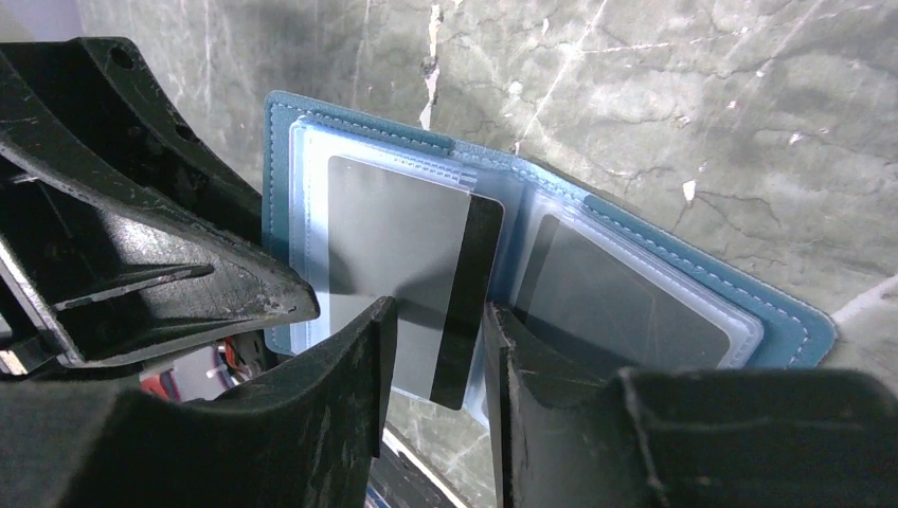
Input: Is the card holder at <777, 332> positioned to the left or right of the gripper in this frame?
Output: right
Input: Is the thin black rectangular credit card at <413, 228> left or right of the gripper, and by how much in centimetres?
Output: 0.7 centimeters left
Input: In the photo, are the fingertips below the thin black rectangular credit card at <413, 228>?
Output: yes
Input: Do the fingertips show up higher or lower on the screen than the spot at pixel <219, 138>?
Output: lower
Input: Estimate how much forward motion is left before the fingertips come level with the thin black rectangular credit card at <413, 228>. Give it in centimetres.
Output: 1.1 centimeters
